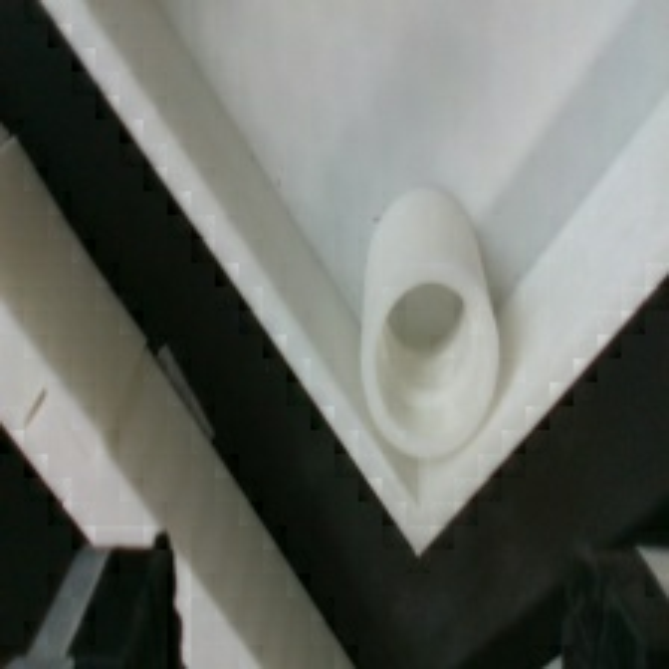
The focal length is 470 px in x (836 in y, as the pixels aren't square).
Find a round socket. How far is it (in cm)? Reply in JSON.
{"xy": [428, 353], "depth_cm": 13.4}
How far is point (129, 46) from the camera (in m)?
0.102
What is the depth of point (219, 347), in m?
0.149
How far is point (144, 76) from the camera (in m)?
0.102
